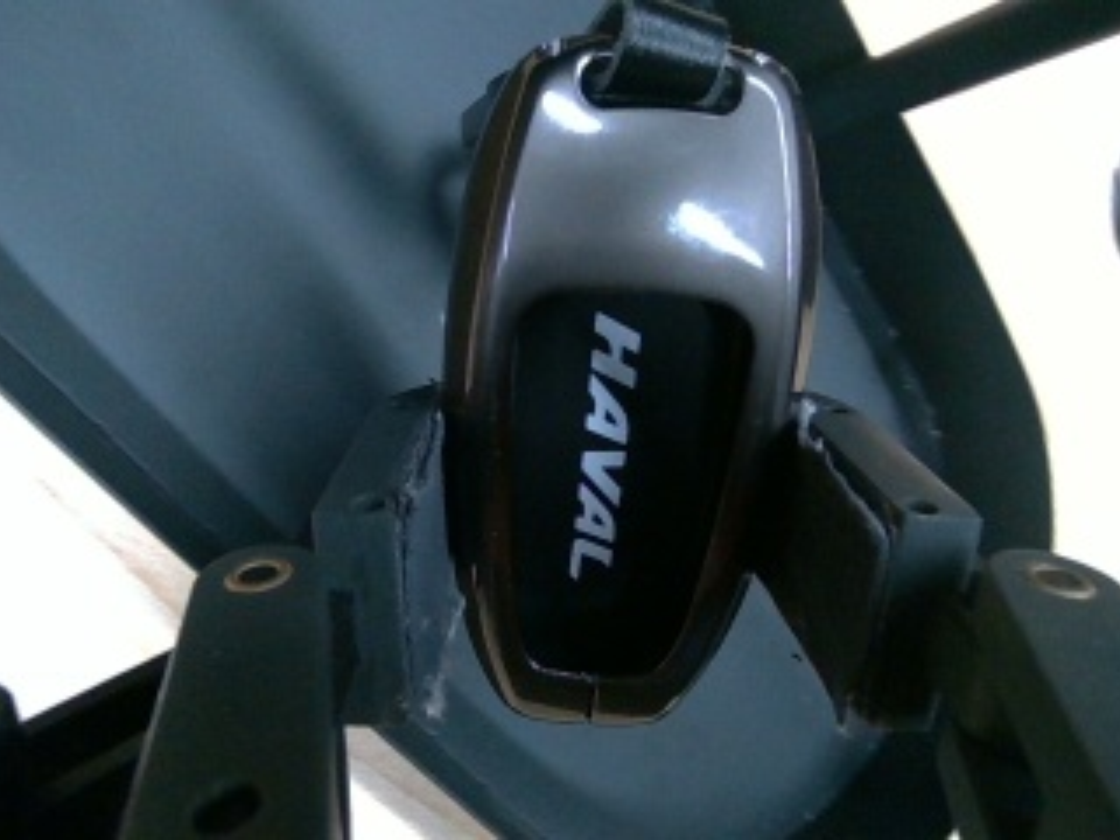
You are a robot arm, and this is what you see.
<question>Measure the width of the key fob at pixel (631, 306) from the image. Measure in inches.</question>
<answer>1.4in.</answer>
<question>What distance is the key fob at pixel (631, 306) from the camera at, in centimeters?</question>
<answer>7.4cm.</answer>
